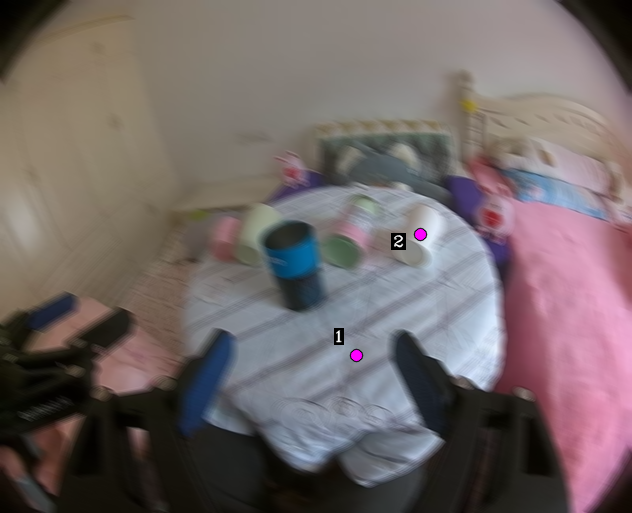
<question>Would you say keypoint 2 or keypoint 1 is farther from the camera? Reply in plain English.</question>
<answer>Keypoint 2, by depth.</answer>
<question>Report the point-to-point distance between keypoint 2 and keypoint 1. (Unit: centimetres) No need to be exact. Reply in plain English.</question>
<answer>My estimate is 20 centimetres.</answer>
